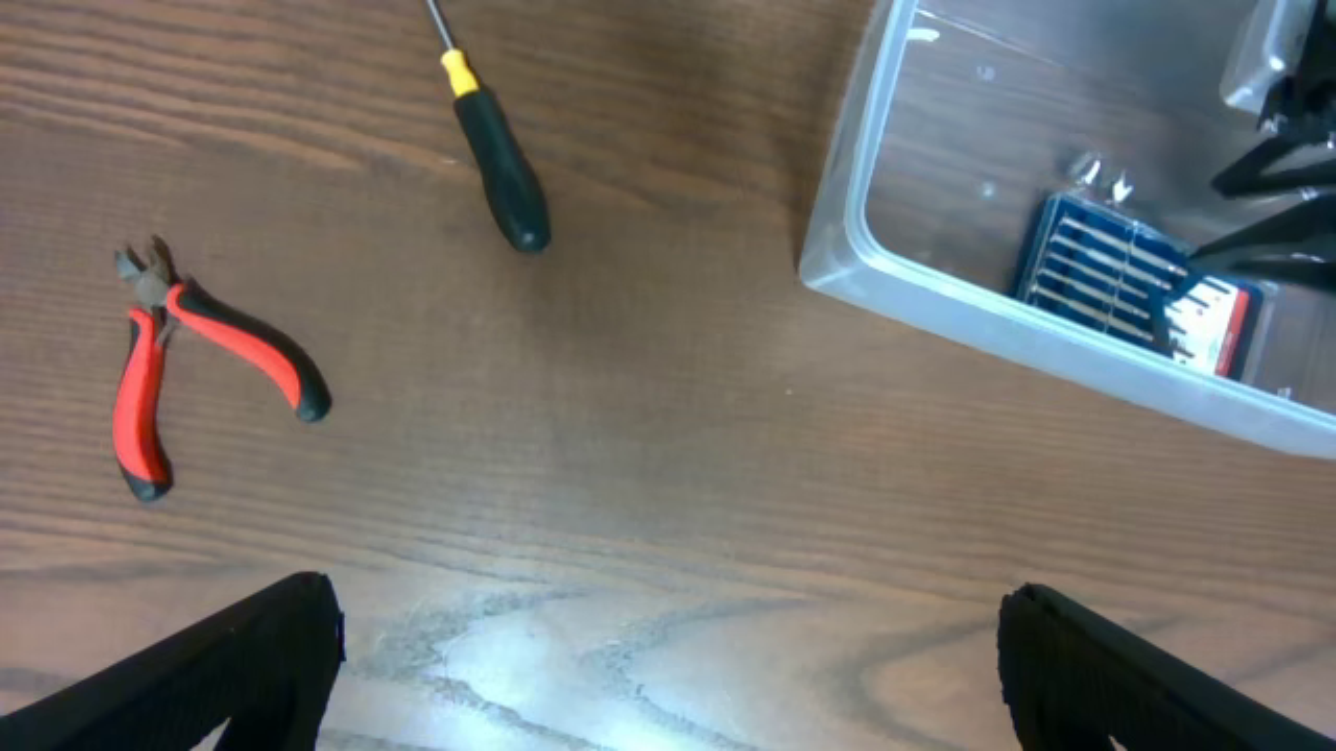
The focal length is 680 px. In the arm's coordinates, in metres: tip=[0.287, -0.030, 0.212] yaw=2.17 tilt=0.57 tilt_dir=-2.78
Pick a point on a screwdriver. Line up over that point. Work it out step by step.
Screwdriver: at (512, 188)
Spot straight below the gripper: (599, 495)
Gap right in the picture ≈ -0.042 m
Gap up in the picture ≈ 0.139 m
Picture right, in the arm's axes = (cos(yaw), sin(yaw)) = (cos(2.17), sin(2.17)) = (-0.564, 0.826)
Picture up, in the arm's axes = (-sin(yaw), cos(yaw)) = (-0.826, -0.564)
Move = gap right × picture right + gap up × picture up = -0.042 × (-0.564, 0.826) + 0.139 × (-0.826, -0.564) = (-0.091, -0.113) m
Goal = tip + move = (0.287, -0.030) + (-0.091, -0.113) = (0.196, -0.143) m
Length of the move = √((-0.091)² + (-0.113)²) = 0.145 m
Already lined up (within 0.02 m)? 0.145 ≥ 0.02, so no
